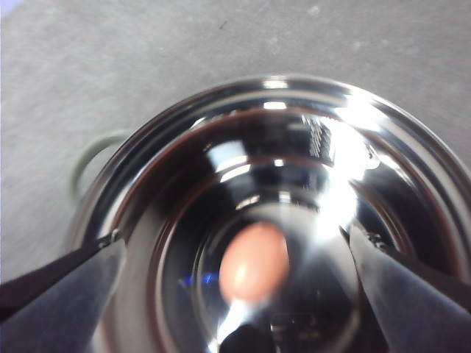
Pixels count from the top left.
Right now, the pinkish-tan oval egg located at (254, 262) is 9.6 centimeters from the gripper tips.
